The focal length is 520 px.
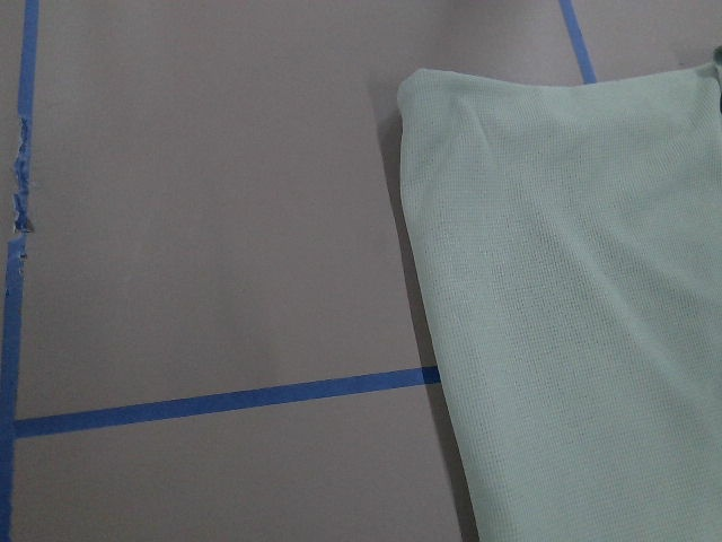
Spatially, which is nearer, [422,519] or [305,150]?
[422,519]

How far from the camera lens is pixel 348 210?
0.344m

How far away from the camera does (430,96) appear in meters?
0.359

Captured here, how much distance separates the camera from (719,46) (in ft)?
1.335

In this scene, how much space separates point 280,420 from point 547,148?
0.830 feet

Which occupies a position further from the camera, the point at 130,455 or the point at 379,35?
the point at 379,35

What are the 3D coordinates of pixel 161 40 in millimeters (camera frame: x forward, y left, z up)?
(373, 142, 167)

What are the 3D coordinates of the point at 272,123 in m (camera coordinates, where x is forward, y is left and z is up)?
(0.359, 0.061, 0.103)

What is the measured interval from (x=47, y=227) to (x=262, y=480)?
204mm

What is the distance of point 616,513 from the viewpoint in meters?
0.296

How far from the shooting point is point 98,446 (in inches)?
11.43

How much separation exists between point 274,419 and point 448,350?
10.9 centimetres

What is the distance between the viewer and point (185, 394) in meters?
0.302

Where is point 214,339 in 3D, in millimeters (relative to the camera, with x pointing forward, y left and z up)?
(312, 87, -39)

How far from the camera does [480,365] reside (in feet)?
1.025

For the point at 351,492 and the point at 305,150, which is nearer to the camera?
the point at 351,492

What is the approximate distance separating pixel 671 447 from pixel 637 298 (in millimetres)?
91

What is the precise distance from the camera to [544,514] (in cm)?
29.0

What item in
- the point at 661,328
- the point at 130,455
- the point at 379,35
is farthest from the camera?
the point at 379,35

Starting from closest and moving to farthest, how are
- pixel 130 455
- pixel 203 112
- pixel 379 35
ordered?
pixel 130 455 → pixel 203 112 → pixel 379 35

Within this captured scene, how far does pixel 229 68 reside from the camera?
37.0cm

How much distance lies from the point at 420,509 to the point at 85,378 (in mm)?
204

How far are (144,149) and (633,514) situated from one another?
0.372 metres
